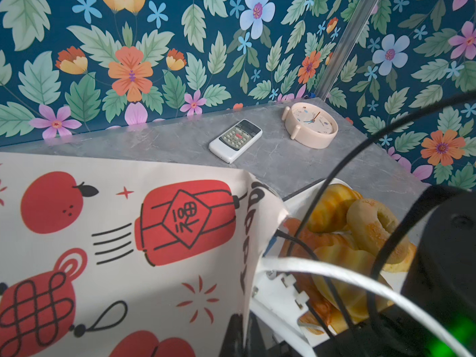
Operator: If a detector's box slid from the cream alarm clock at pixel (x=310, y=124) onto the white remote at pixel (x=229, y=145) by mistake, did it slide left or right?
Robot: Left.
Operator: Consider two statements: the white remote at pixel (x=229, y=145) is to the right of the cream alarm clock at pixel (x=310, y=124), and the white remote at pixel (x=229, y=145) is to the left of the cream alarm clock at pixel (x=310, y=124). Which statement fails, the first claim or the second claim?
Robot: The first claim.
